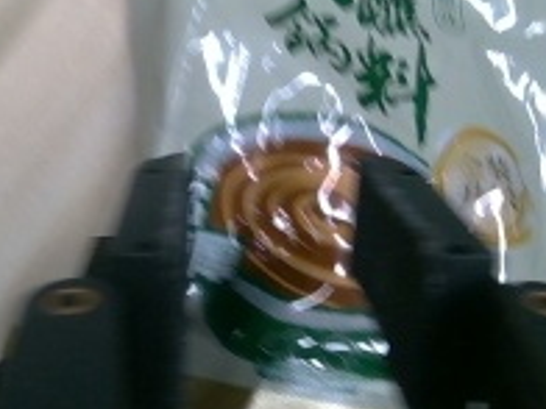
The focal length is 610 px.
From the lens, point [279, 276] is about 12 cm away.
From the viewpoint of this photo, point [391, 79] is 15 cm away.
The distance between the camera and point [20, 73] comes out to 14 cm.
